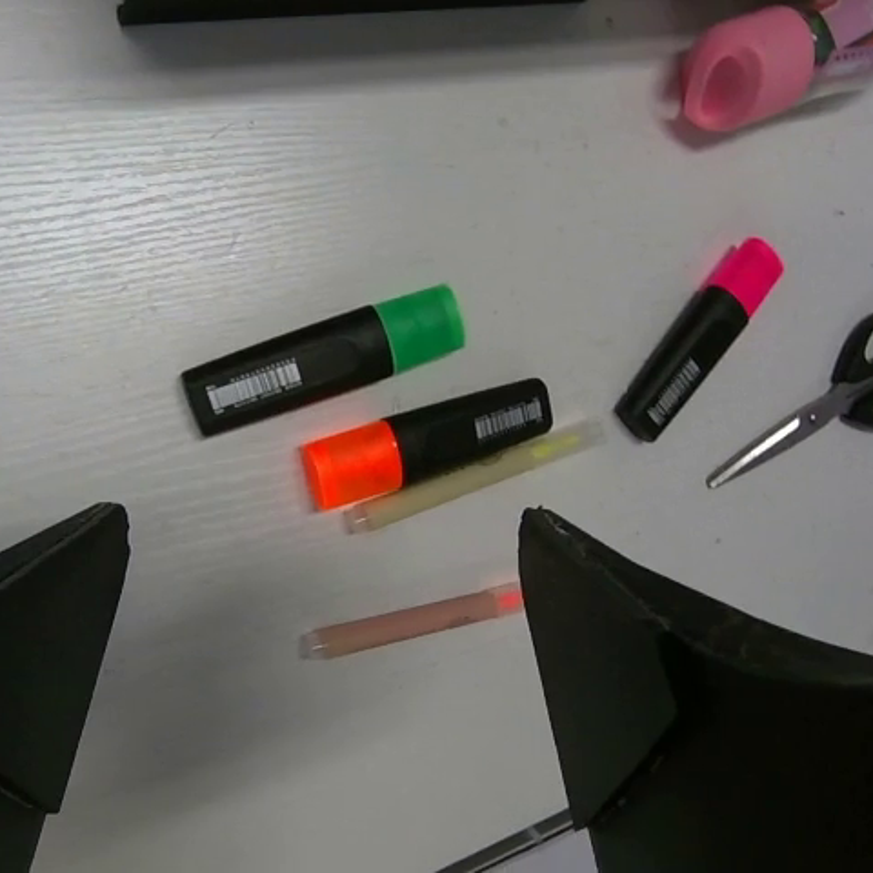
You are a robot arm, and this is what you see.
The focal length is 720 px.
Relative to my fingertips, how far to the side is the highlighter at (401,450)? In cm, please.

2.5 cm right

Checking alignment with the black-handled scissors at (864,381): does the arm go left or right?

right

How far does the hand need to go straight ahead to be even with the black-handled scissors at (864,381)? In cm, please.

around 17.9 cm

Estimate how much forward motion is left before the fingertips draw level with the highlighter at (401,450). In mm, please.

around 83 mm

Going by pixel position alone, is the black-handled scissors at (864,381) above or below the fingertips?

above

